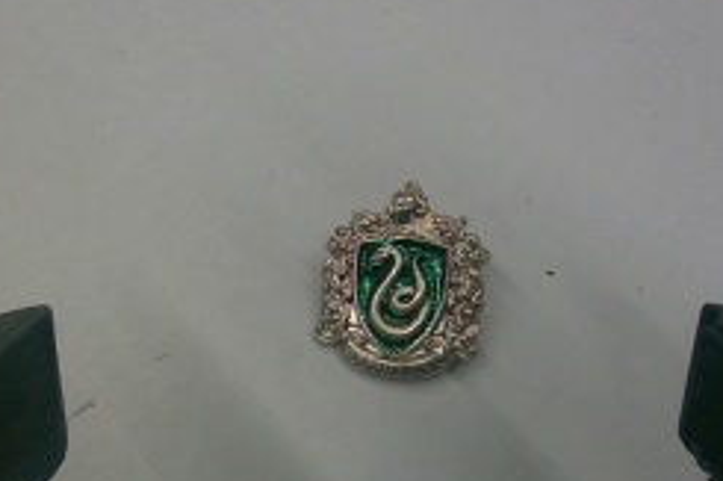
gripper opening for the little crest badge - 32 millimetres
